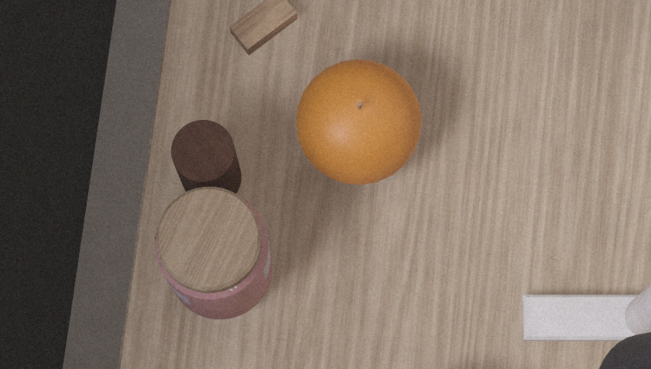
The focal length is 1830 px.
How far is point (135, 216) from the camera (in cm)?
207.4
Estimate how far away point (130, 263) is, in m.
2.063
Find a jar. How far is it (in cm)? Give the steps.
Position in the image: (214, 252)
Opposite edges: (166, 280), (263, 224)
Size in pixels = √((263 - 166)² + (280 - 224)²) = 112 px
Physical size ≈ 6.9 cm
Distance from the camera = focal length · physical size / size in pixels = 1830 · 6.9 / 112 = 112.7 cm
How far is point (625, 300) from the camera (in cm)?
120.6
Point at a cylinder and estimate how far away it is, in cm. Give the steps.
Position in the image: (206, 157)
Opposite edges: (206, 120), (206, 186)
Size in pixels = 186 - 120 = 66 px
Physical size ≈ 4.2 cm
Distance from the camera = focal length · physical size / size in pixels = 1830 · 4.2 / 66 = 116.5 cm
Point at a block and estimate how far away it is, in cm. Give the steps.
Position in the image: (262, 24)
Opposite edges: (253, 9), (274, 36)
Size in pixels = √((274 - 253)² + (36 - 9)²) = 34 px
Physical size ≈ 2.3 cm
Distance from the camera = focal length · physical size / size in pixels = 1830 · 2.3 / 34 = 123.8 cm
